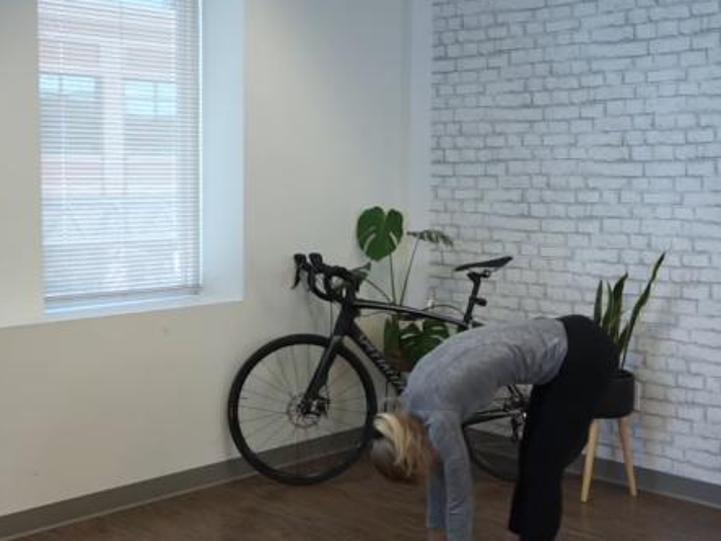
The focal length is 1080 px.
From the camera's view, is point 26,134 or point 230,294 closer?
point 26,134

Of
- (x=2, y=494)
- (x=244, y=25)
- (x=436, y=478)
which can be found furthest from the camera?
(x=244, y=25)

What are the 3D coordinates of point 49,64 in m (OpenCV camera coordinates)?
(-1.36, -0.90, 4.69)

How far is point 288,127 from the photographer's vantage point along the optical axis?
17.7 ft

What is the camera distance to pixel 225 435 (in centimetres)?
521

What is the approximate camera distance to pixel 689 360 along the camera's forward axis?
5092 millimetres

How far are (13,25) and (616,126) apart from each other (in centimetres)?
282

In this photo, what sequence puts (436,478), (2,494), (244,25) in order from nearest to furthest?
(436,478), (2,494), (244,25)

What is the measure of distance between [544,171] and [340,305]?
126 cm

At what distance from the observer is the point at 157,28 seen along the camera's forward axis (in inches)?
202

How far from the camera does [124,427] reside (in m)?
4.76

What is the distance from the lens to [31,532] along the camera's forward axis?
4411 millimetres

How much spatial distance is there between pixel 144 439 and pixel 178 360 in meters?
0.39

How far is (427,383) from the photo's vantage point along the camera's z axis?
3.41m

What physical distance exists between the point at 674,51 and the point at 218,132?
2.17 m

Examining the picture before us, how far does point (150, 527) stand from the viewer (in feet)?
14.9

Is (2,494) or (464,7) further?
(464,7)

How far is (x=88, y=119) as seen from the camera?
192 inches

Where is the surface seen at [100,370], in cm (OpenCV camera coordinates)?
(-113, 43, 464)

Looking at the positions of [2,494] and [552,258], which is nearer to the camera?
[2,494]

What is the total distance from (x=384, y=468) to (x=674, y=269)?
7.85 feet

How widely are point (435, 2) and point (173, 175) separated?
70.8 inches

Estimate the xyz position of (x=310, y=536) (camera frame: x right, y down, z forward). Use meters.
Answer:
(-0.21, 1.11, 4.48)
